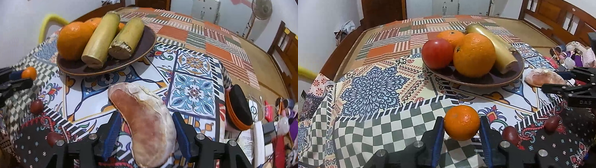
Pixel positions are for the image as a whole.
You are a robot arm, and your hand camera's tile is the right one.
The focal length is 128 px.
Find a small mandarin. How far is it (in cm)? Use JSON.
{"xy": [462, 122], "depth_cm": 10.4}
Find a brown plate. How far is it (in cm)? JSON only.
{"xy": [474, 81], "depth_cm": 18.3}
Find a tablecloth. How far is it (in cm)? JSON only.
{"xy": [379, 82], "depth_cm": 19.8}
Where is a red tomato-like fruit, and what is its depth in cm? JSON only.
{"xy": [437, 53], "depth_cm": 17.1}
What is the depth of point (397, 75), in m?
0.214
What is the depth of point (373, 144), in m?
0.119
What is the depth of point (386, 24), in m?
0.967
